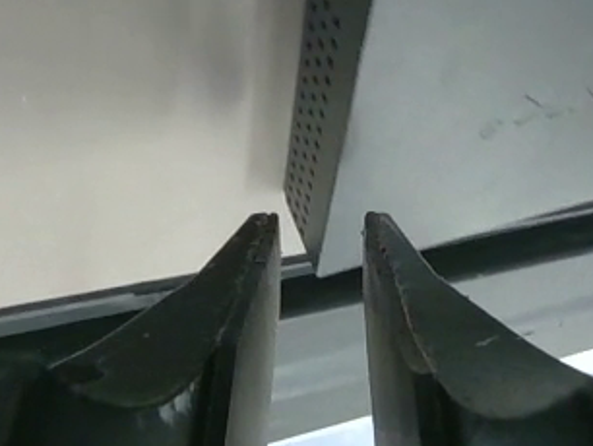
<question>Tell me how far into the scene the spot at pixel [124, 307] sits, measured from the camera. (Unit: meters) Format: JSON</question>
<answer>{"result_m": 0.223}</answer>
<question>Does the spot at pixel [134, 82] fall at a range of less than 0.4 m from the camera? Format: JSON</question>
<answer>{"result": true}</answer>
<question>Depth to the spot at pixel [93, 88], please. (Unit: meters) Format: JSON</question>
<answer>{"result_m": 0.146}</answer>
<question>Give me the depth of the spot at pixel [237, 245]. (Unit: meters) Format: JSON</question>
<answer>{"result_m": 0.123}</answer>
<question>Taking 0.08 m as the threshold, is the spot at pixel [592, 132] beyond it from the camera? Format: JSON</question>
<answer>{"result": true}</answer>
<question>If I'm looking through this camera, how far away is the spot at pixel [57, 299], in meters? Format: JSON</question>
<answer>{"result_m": 0.208}</answer>
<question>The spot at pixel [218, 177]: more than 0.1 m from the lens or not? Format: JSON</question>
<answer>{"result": true}</answer>
